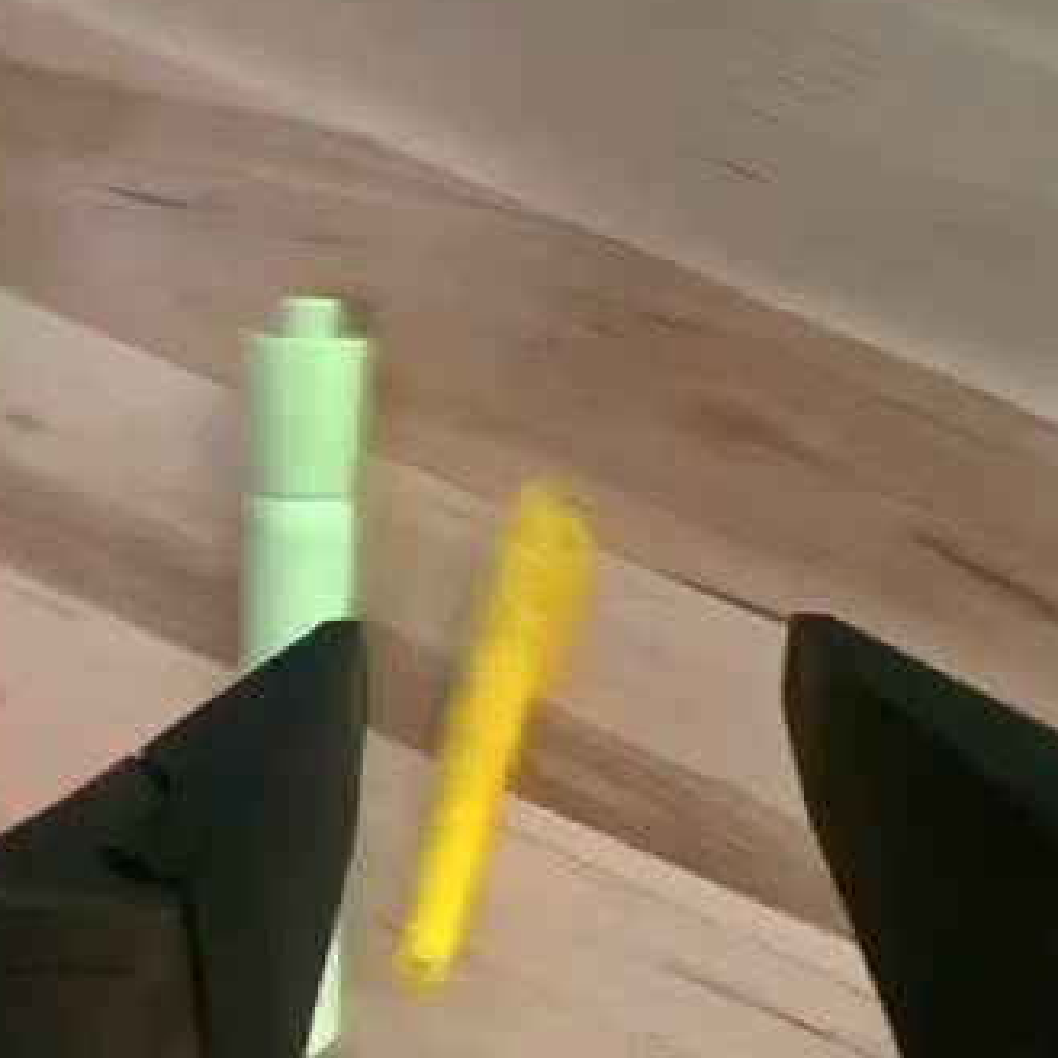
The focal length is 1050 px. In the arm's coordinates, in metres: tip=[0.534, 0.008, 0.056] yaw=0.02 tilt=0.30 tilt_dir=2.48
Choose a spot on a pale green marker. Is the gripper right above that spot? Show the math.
Pale green marker: pixel (310, 361)
Spot straight below the gripper: (642, 544)
Offset right in the image ≈ -0.047 m
Offset up in the image ≈ 0.029 m
Image right, in the arm's axes = (cos(yaw), sin(yaw)) = (cos(0.02), sin(0.02)) = (1.000, 0.020)
Image up, in the arm's axes = (-sin(yaw), cos(yaw)) = (-0.020, 1.000)
Move = offset right × image right + offset up × image up = -0.047 × (1.000, 0.020) + 0.029 × (-0.020, 1.000) = (-0.048, 0.028) m
New position = tip + move = (0.534, 0.008) + (-0.048, 0.028) = (0.486, 0.036) m
Distance to move = √((-0.048)² + 0.028²) = 0.056 m
Lined up (within 0.02 m)? 0.056 ≥ 0.02, so no
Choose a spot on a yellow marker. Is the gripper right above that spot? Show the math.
Yellow marker: pixel (545, 545)
Spot straight below the gripper: (642, 544)
Offset right in the image ≈ -0.014 m
Offset up in the image ≈ 0.001 m
Image right, in the arm's axes = (cos(yaw), sin(yaw)) = (cos(0.02), sin(0.02)) = (1.000, 0.020)
Image up, in the arm's axes = (-sin(yaw), cos(yaw)) = (-0.020, 1.000)
Move = offset right × image right + offset up × image up = -0.014 × (1.000, 0.020) + 0.001 × (-0.020, 1.000) = (-0.014, 0.001) m
New position = tip + move = (0.534, 0.008) + (-0.014, 0.001) = (0.520, 0.009) m
Distance to move = √((-0.014)² + 0.001²) = 0.014 m
Lined up (within 0.02 m)? 0.014 < 0.02, so yes
